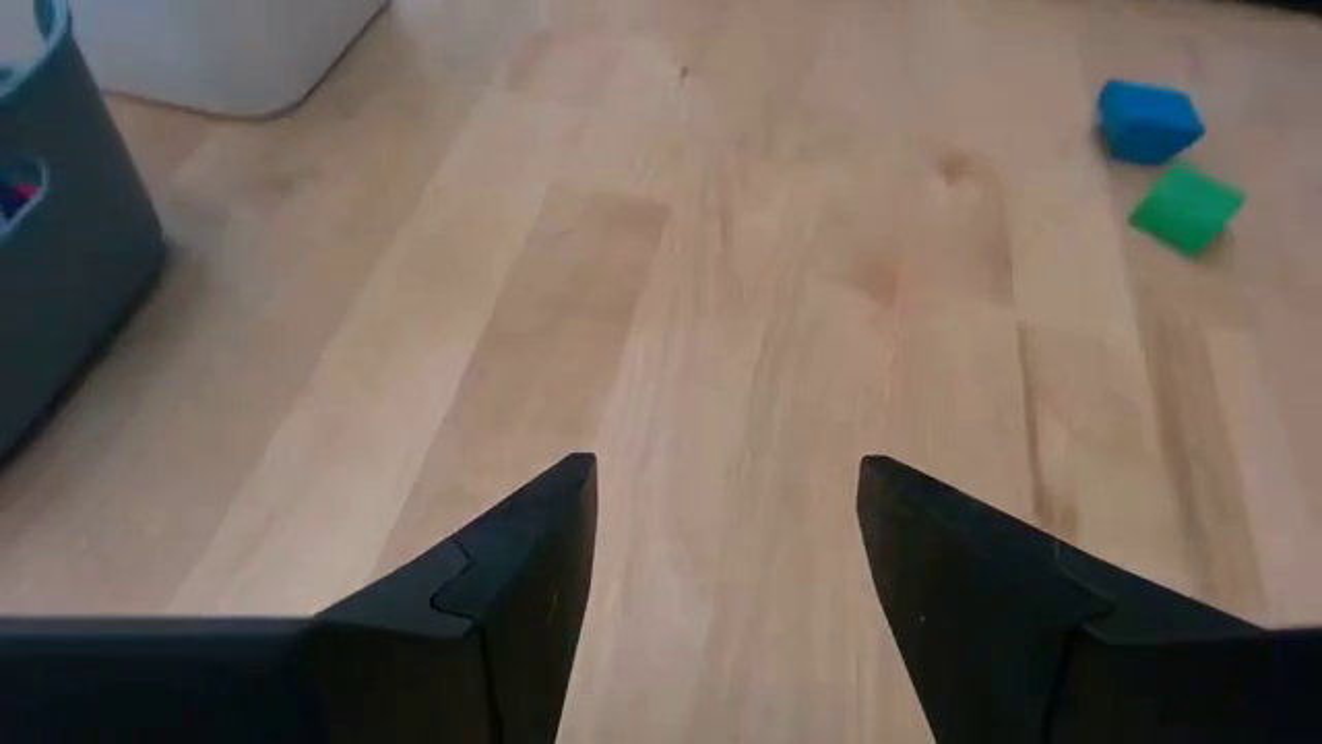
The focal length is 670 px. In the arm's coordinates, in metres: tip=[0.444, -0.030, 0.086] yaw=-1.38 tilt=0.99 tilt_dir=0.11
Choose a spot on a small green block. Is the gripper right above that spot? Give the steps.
Small green block: pixel (1186, 209)
Going straight down, the gripper lands at: (668, 643)
Offset right in the picture ≈ 0.212 m
Offset up in the picture ≈ 0.168 m
Picture right, in the arm's axes = (cos(yaw), sin(yaw)) = (cos(-1.38), sin(-1.38)) = (0.190, -0.982)
Picture up, in the arm's axes = (-sin(yaw), cos(yaw)) = (0.982, 0.190)
Move = offset right × picture right + offset up × picture up = 0.212 × (0.190, -0.982) + 0.168 × (0.982, 0.190) = (0.205, -0.176) m
Target = tip + move = (0.444, -0.030) + (0.205, -0.176) = (0.649, -0.206) m
Length of the move = √(0.205² + (-0.176)²) = 0.270 m
Lined up (within 0.02 m)? 0.270 ≥ 0.02, so no
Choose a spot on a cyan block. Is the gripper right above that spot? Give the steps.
Cyan block: pixel (1149, 122)
Going straight down, the gripper lands at: (668, 643)
Offset right in the picture ≈ 0.211 m
Offset up in the picture ≈ 0.216 m
Picture right, in the arm's axes = (cos(yaw), sin(yaw)) = (cos(-1.38), sin(-1.38)) = (0.190, -0.982)
Picture up, in the arm's axes = (-sin(yaw), cos(yaw)) = (0.982, 0.190)
Move = offset right × picture right + offset up × picture up = 0.211 × (0.190, -0.982) + 0.216 × (0.982, 0.190) = (0.252, -0.166) m
Target = tip + move = (0.444, -0.030) + (0.252, -0.166) = (0.696, -0.196) m
Length of the move = √(0.252² + (-0.166)²) = 0.302 m
Lined up (within 0.02 m)? 0.302 ≥ 0.02, so no
